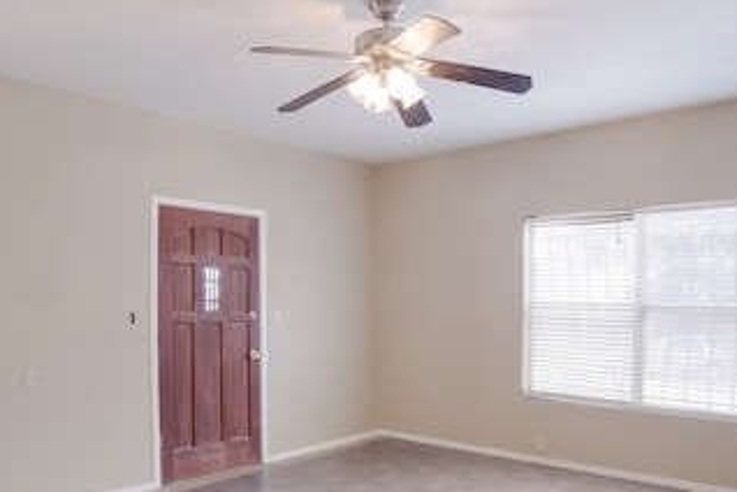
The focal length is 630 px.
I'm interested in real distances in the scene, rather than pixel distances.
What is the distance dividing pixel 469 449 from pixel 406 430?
74 centimetres

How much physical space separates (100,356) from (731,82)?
4.60 meters

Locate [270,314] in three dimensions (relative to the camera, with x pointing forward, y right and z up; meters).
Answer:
(5.54, -0.88, -0.63)

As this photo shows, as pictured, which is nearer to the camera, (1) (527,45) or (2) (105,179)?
(1) (527,45)

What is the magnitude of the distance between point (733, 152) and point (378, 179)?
325 cm

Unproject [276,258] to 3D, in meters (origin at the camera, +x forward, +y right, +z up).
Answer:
(5.63, -0.82, -0.14)

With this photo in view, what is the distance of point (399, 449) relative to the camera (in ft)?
19.1

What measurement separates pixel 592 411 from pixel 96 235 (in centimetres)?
403

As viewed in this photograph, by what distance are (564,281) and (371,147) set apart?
209 cm

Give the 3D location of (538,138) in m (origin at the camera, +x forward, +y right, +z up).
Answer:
(5.50, 1.46, 0.90)

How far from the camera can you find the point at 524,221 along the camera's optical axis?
5540 mm

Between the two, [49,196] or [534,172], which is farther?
[534,172]

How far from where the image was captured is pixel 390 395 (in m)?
6.36

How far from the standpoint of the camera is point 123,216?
457cm

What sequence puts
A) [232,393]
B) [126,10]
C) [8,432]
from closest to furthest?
1. [126,10]
2. [8,432]
3. [232,393]

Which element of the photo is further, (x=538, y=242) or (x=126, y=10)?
(x=538, y=242)

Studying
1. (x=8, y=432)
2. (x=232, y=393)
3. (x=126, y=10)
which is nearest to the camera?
(x=126, y=10)

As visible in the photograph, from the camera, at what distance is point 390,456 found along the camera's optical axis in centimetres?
556

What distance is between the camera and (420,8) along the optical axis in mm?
3075

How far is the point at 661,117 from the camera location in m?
4.84

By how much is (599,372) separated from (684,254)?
113cm

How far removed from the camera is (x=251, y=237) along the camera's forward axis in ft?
17.9

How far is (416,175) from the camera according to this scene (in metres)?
6.33
